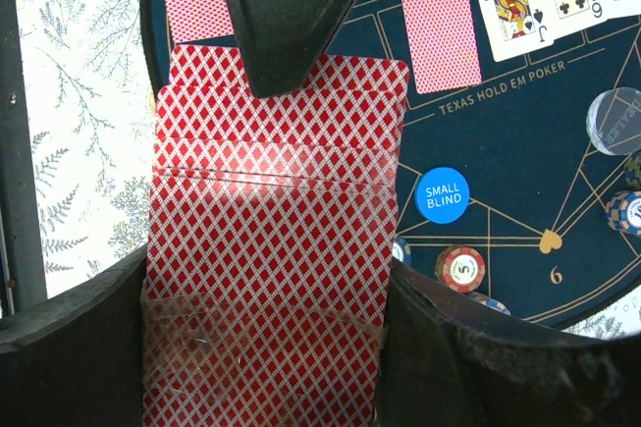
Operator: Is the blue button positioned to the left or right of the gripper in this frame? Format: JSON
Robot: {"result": "right"}
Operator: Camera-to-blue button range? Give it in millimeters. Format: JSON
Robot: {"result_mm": 376}
